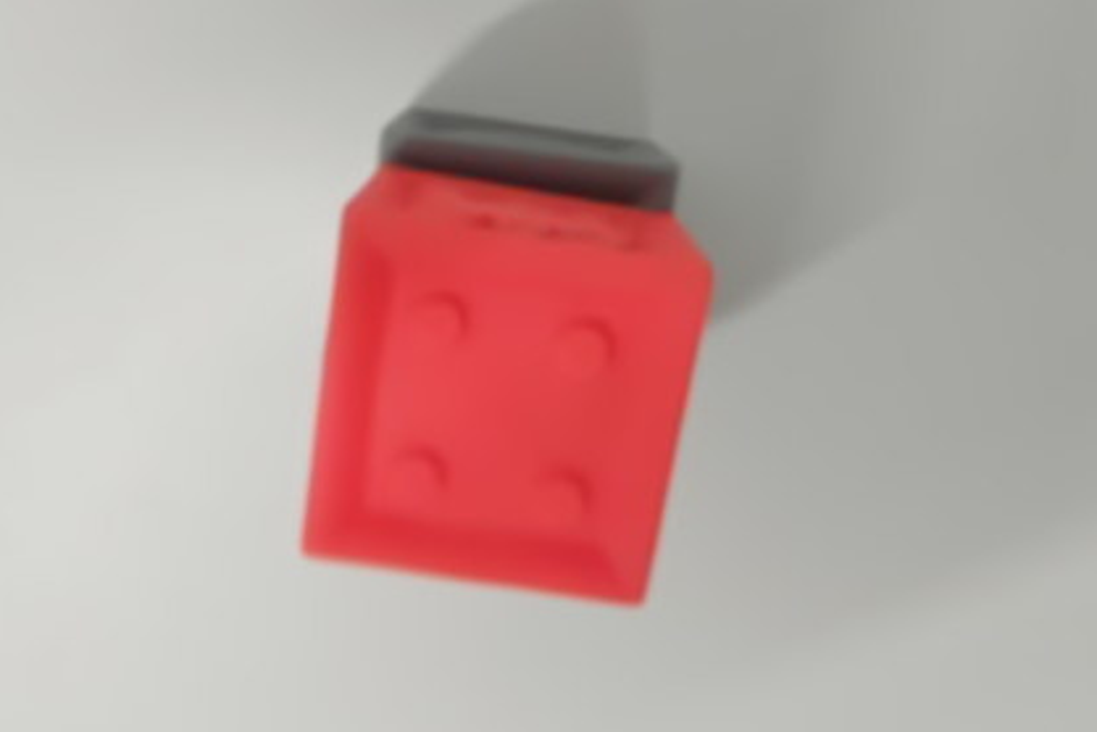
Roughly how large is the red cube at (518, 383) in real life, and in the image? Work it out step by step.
Physical span ≈ 5.3 cm
Endpoints: (327, 354), (683, 409)
Apparent span = √((683 - 327)² + (409 - 354)²) = 360 px
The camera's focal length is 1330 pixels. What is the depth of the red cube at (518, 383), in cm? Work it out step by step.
Depth = focal length × physical span / apparent span = 1330 × 5.3 / 360 = 19.6 cm
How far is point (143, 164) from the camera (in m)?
0.291
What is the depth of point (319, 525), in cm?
20.2
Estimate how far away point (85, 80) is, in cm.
28.6
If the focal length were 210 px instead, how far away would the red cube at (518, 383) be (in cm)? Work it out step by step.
Depth = focal length × physical span / apparent span = 210 × 5.3 / 360 = 3.1 cm
